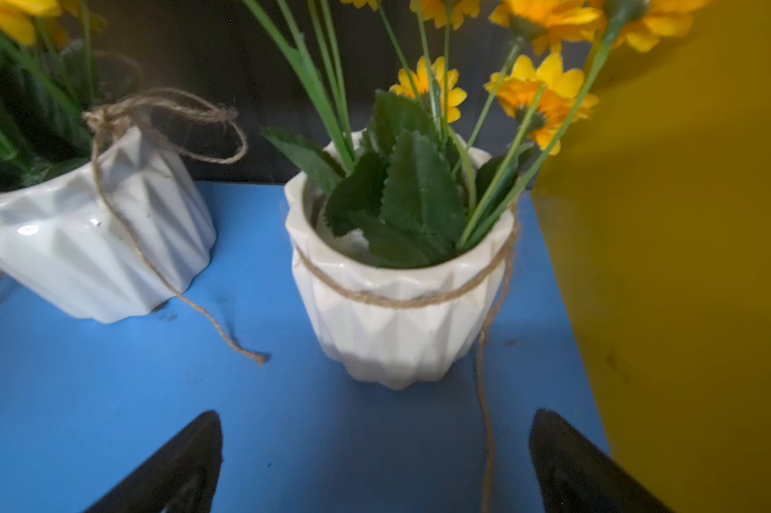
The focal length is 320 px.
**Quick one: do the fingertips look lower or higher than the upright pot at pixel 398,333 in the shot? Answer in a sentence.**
In the shot, the fingertips appear lower than the upright pot at pixel 398,333.

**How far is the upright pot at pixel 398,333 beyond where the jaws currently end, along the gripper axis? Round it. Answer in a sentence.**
The along-axis distance from the fingertips to the upright pot at pixel 398,333 works out to 3 centimeters.

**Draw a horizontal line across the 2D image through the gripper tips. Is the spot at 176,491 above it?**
No.

